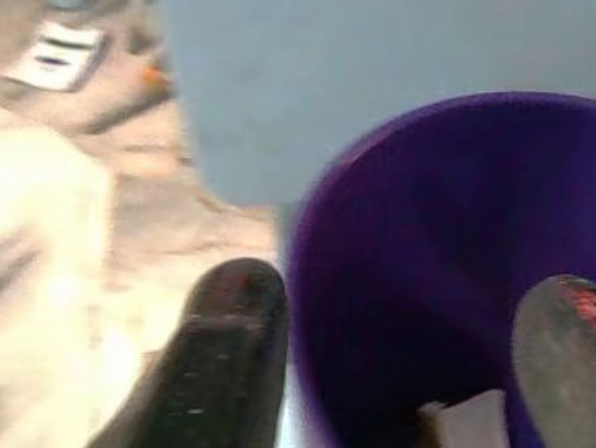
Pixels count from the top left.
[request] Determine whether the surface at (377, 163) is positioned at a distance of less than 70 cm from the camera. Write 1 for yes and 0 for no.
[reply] 1
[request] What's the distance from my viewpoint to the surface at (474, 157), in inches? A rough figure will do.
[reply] Close to 14 in.
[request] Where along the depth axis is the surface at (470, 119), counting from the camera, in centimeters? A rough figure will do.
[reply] The surface at (470, 119) sits about 34 cm away.
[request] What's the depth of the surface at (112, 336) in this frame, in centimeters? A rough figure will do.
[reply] Approximately 92 cm.
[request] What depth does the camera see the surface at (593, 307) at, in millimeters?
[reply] It's about 82 mm away.
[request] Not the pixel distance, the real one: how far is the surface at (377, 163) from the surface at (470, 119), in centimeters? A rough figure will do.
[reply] Somewhere around 6 cm.
